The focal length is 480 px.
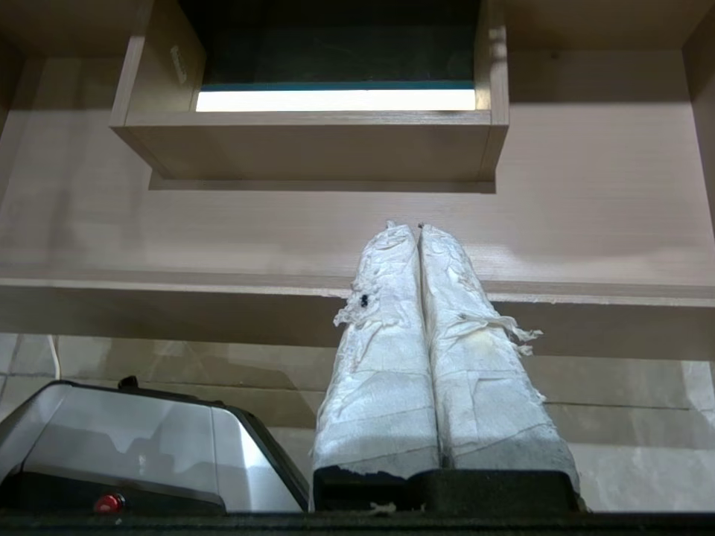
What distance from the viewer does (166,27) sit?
0.578 meters

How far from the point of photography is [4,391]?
31.87 inches

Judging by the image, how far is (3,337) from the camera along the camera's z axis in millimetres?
847

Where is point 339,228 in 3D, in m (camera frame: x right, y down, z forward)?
(-0.020, -0.046, 0.564)

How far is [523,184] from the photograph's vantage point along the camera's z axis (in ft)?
1.819

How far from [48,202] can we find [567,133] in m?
0.652

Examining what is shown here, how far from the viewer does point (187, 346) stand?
31.64 inches

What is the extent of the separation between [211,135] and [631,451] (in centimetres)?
69.1

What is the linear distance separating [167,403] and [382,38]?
22.15 inches

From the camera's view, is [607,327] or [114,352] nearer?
[607,327]

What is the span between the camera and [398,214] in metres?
0.562

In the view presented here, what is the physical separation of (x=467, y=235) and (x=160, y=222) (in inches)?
14.54

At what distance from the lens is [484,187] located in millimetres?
558

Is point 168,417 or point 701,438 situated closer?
point 168,417

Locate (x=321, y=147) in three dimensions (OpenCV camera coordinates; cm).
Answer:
(-3.8, -12.8, 51.1)

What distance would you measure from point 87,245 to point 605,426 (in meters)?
0.741

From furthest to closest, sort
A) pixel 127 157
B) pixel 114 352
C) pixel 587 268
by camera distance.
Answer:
pixel 114 352 → pixel 127 157 → pixel 587 268

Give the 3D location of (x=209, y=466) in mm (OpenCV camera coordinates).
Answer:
(-154, 207, 504)

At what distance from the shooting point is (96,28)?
62.7 centimetres

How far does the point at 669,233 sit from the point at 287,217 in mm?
433

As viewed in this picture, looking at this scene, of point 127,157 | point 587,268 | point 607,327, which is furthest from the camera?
point 127,157

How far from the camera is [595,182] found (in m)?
0.544
